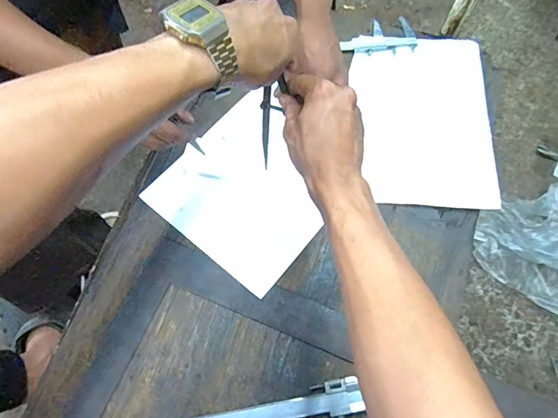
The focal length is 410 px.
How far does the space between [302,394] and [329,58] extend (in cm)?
44.9

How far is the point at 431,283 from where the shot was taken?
54.9 cm

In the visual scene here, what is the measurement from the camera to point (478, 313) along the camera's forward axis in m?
0.857

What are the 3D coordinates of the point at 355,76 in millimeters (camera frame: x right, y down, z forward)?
(126, -218, 676)

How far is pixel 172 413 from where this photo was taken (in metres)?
0.477

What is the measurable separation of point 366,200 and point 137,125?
0.190 meters

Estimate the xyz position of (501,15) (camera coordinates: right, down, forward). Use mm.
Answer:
(641, -557, 1179)

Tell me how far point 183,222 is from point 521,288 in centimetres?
73.8

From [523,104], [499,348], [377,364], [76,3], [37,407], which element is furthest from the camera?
[523,104]

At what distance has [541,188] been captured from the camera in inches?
38.09

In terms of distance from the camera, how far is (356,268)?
29.3cm

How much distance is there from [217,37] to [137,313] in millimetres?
380

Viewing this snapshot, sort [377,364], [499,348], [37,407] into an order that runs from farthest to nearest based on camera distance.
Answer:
[499,348] > [37,407] > [377,364]

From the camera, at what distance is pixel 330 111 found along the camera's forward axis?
0.362 metres

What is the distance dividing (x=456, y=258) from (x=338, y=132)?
31.1cm

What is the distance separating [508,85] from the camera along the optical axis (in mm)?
1087

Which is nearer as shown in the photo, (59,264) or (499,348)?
(59,264)

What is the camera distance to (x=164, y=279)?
0.536 m

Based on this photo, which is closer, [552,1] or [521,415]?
[521,415]

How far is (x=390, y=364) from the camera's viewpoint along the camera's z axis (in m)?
0.239

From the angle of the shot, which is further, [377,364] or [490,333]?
[490,333]

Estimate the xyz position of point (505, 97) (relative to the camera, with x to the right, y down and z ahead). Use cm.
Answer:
(58.8, -29.0, 106.5)

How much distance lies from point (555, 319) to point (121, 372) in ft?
2.804
